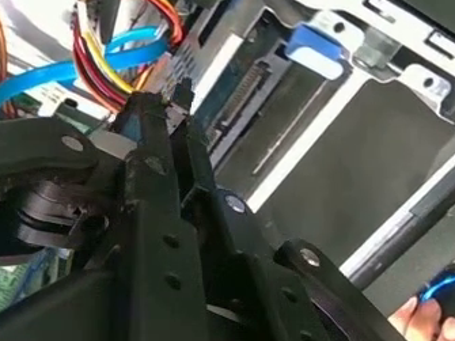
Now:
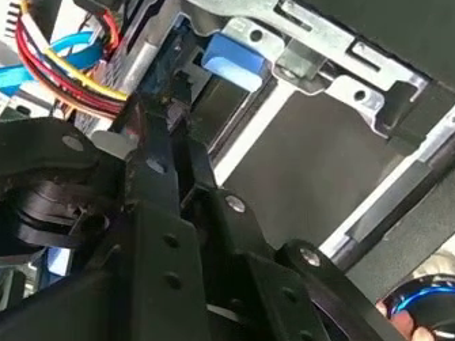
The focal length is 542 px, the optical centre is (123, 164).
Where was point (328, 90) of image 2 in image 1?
[399, 78]
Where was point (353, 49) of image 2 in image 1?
[431, 39]
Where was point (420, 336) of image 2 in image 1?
[450, 324]
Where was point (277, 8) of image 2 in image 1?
[365, 2]
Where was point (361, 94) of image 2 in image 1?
[430, 81]
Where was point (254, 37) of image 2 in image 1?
[337, 28]
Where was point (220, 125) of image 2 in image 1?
[294, 111]
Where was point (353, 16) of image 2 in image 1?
[436, 9]
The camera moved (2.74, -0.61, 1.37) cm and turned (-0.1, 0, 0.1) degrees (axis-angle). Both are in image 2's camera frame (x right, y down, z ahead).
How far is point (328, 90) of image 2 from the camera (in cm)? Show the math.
Match in image 1: (399, 78)
Lens distortion: small
Corrected for the turn = (399, 78) rotated by (0.1, 0, -0.1) degrees = (399, 77)
Shift in x = 399 - 328 = 71 px
Pixels from centre = 399 - 123 = 276 px
Depth = (focal length * move right - pixels from centre * move ahead) / shift = (542 * 2.74 - 276 * 1.37) / 71 = (1485.08 - 378.12) / 71 = 1106.96 / 71 = 15.6 cm
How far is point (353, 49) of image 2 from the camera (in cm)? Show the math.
Match in image 1: (431, 39)
Lens distortion: small
Corrected for the turn = (431, 39) rotated by (0.1, 0, -0.1) degrees = (431, 37)
Shift in x = 431 - 353 = 78 px
Pixels from centre = 431 - 123 = 308 px
Depth = (focal length * move right - pixels from centre * move ahead) / shift = (542 * 2.74 - 308 * 1.37) / 78 = (1485.08 - 421.96) / 78 = 1063.12 / 78 = 13.6 cm
